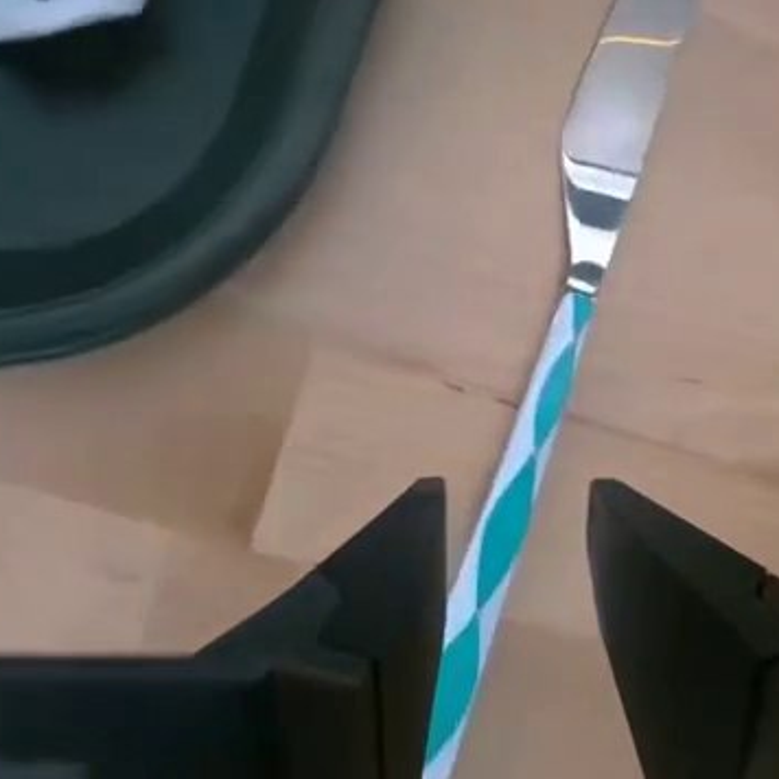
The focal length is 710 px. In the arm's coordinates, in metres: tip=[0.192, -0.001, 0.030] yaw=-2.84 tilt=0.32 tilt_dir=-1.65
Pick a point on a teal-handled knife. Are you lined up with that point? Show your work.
Teal-handled knife: at (611, 123)
Going straight down, the gripper lands at: (488, 465)
Offset right in the picture: about 0.025 m
Offset up in the picture: about 0.069 m
Picture right, in the arm's axes = (cos(yaw), sin(yaw)) = (cos(-2.84), sin(-2.84)) = (-0.955, -0.297)
Picture up, in the arm's axes = (-sin(yaw), cos(yaw)) = (0.297, -0.955)
Move = offset right * picture right + offset up * picture up = 0.025 * (-0.955, -0.297) + 0.069 * (0.297, -0.955) = (-0.003, -0.073) m
Target = tip + move = (0.192, -0.001) + (-0.003, -0.073) = (0.189, -0.074) m
Length of the move = sqrt((-0.003)^2 + (-0.073)^2) = 0.073 m
Lined up (within 0.02 m)? 0.073 >= 0.02, so no
